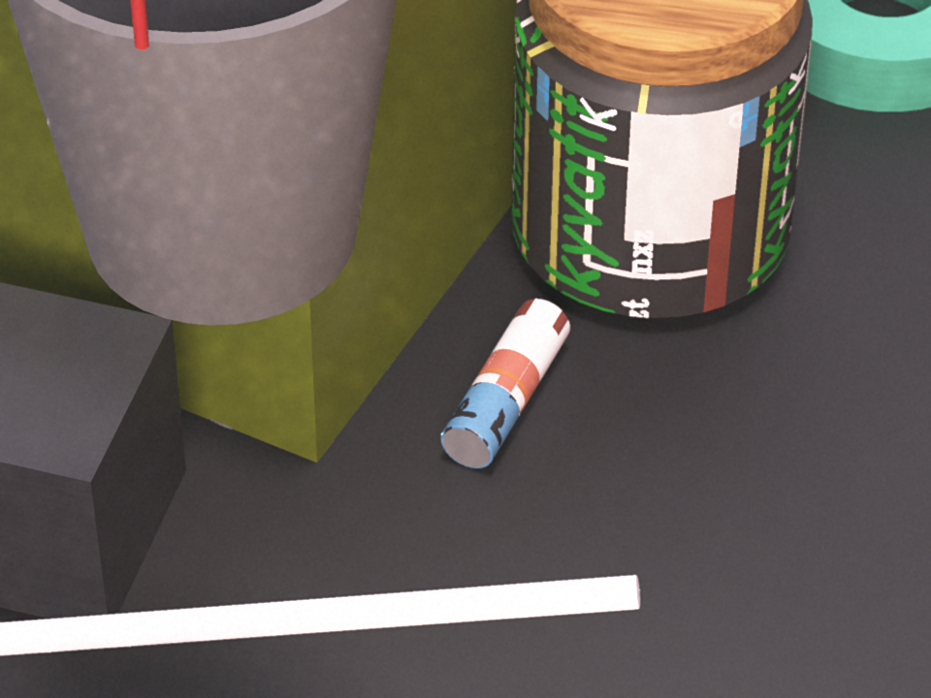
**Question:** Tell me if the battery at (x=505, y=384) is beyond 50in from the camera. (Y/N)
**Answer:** N

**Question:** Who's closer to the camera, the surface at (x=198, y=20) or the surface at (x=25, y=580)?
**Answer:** The surface at (x=198, y=20), it seems.

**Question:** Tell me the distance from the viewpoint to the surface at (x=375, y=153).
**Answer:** Somewhere near 29.4in.

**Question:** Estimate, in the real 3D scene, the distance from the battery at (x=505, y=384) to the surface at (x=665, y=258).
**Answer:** Around 2.1in, point to point.

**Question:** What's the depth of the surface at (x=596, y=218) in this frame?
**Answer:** Roughly 31.1in from the viewpoint.

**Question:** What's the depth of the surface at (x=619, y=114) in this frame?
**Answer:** About 30.0in from the camera.

